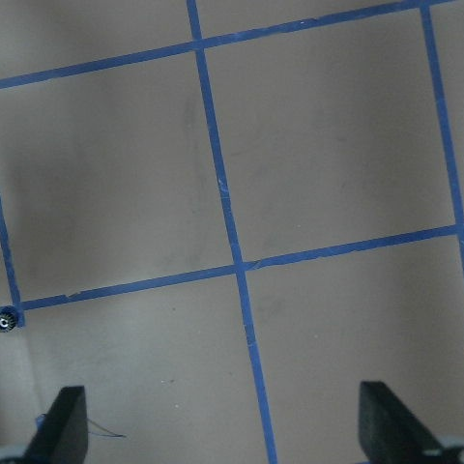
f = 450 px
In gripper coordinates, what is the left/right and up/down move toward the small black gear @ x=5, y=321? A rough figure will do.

left by 8in; down by 3in

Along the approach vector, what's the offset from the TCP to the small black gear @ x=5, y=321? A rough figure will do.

13in

